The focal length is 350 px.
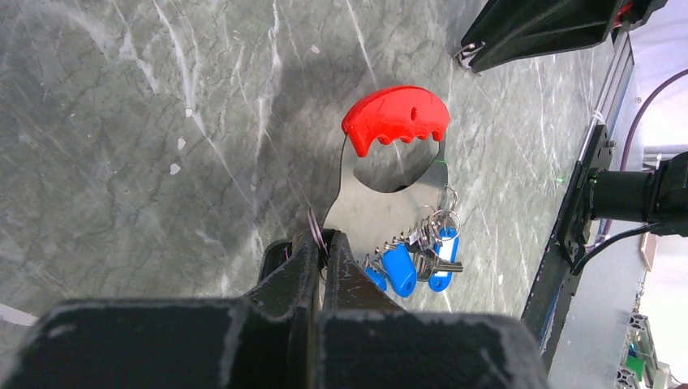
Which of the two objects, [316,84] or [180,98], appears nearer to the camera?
[180,98]

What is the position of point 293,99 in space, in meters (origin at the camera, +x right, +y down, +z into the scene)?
(-0.025, -0.049, 0.176)

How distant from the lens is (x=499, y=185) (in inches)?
12.54

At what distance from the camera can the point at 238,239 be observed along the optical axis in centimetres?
16.4

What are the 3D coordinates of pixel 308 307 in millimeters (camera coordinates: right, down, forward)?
(-7, 23, 74)

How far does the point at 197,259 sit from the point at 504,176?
277 mm

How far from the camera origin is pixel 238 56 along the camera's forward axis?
0.514ft

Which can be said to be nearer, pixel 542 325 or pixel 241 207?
pixel 241 207

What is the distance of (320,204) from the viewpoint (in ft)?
0.631

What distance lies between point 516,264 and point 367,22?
0.922 feet

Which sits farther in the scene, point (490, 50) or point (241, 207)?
point (490, 50)

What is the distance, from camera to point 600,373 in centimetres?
60.2

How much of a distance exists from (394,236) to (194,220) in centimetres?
11.9

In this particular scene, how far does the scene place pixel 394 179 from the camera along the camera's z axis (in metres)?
0.229

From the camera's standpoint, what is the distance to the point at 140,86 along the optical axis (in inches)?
5.24

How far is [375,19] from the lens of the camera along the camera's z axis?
20.7 cm

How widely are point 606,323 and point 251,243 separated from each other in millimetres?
695

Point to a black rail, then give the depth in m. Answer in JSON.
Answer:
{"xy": [568, 243], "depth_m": 0.425}
